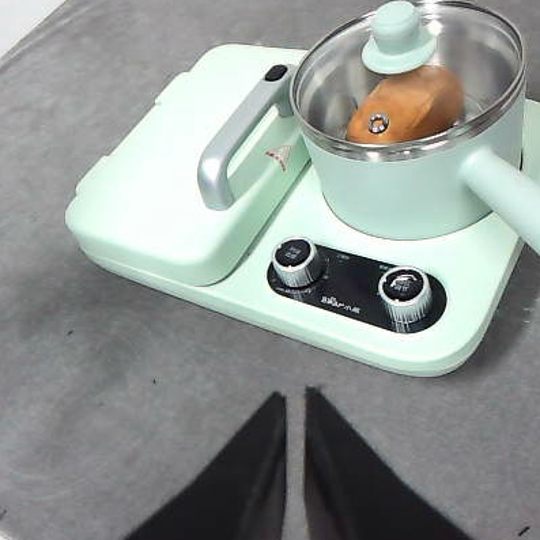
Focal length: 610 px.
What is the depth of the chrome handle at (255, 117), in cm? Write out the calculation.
Actual size ≈ 12.9 cm
Edges: (202, 199), (291, 65)
Size in pixels = √((291 − 202)² + (199 − 65)²) = 161 px
Distance from the camera = focal length × actual size / size in pixels = 610 × 12.9 / 161 = 48.9 cm
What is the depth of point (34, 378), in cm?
52.9
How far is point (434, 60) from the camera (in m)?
0.433
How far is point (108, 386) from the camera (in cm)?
50.2
